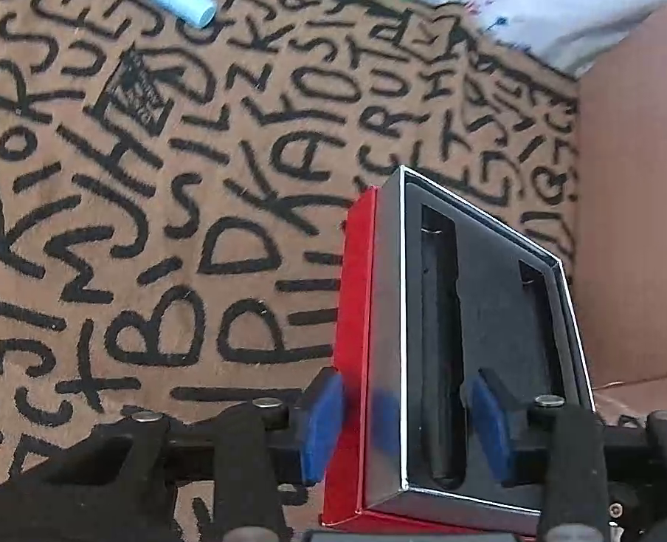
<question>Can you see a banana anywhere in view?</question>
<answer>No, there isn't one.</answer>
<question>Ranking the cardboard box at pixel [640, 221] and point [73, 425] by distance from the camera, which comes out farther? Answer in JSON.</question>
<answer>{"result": "cardboard box at pixel [640, 221]"}</answer>
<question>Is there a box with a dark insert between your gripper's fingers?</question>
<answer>Yes, there is.</answer>
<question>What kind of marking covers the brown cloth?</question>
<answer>Black letters</answer>
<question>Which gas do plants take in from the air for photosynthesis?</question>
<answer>Carbon dioxide</answer>
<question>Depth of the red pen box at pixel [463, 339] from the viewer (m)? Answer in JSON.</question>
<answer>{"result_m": 0.149}</answer>
